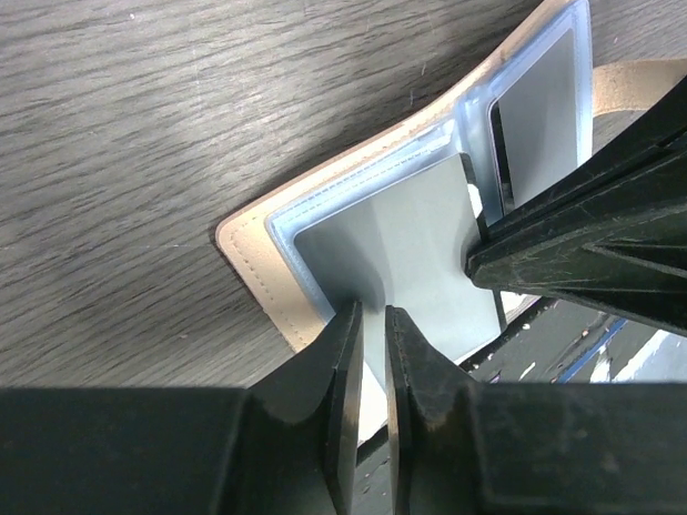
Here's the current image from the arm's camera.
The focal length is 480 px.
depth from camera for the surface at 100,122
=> around 102 millimetres
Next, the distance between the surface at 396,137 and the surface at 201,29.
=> around 58 millimetres
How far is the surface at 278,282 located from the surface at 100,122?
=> around 58 millimetres
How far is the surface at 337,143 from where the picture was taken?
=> around 136 millimetres
